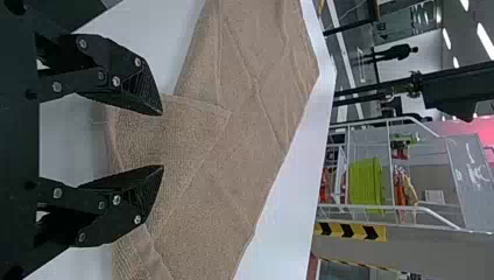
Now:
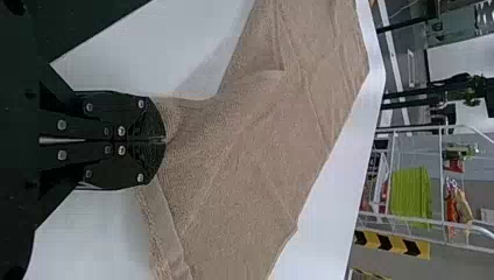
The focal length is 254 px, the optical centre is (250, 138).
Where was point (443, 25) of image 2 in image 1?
[386, 25]
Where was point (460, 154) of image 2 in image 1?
[405, 143]
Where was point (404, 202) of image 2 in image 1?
[361, 191]
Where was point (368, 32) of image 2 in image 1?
[316, 37]
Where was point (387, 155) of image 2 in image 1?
[344, 149]
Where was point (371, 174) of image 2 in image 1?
[330, 167]
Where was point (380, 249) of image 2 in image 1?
[343, 237]
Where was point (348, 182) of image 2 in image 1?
[306, 181]
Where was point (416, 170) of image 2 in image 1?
[370, 161]
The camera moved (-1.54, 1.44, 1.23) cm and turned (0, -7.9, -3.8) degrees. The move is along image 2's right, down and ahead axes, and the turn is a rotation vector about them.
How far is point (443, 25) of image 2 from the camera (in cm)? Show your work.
In image 1: (386, 25)
Lens distortion: small
Corrected for the turn = (386, 25) rotated by (0, 7.9, 3.8) degrees = (443, 26)
Disparity in y = 26 - 25 = 1 px, too small to triangulate
Estimated depth ~ 953.4 cm
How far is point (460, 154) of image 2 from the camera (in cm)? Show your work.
In image 1: (405, 143)
Lens distortion: small
Corrected for the turn = (405, 143) rotated by (0, 7.9, 3.8) degrees = (457, 156)
Disparity in x = 457 - 460 = -3 px, too small to triangulate
Estimated depth ~ 163.1 cm
